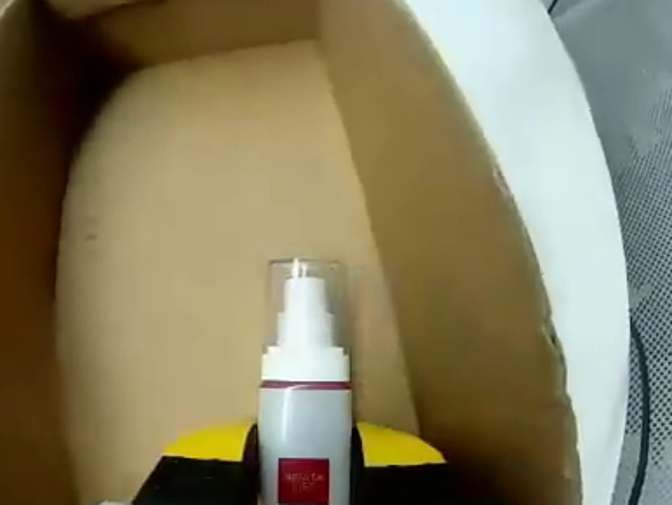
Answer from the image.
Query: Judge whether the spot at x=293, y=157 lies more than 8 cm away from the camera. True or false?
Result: True
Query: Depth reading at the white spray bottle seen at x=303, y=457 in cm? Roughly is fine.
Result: 9
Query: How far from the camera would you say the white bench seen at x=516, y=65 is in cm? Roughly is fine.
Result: 22
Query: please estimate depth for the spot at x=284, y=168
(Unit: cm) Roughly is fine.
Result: 16
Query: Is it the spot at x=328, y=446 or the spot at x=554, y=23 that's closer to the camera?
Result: spot at x=328, y=446
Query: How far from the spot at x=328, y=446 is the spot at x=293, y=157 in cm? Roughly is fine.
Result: 12
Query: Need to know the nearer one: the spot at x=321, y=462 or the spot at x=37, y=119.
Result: spot at x=321, y=462
